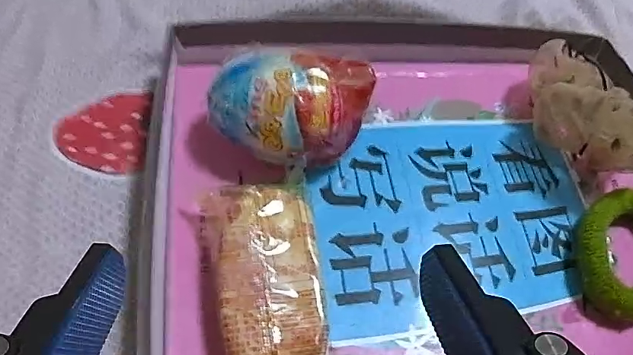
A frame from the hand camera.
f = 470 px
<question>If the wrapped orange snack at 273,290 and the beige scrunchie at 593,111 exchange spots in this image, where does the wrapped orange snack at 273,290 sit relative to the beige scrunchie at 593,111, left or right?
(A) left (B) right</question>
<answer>(B) right</answer>
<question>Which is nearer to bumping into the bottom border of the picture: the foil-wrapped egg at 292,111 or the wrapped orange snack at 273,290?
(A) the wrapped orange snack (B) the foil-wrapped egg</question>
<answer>(A) the wrapped orange snack</answer>
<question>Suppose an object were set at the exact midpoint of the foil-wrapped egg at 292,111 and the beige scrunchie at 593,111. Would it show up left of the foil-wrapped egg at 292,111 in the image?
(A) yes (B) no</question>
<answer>(B) no</answer>
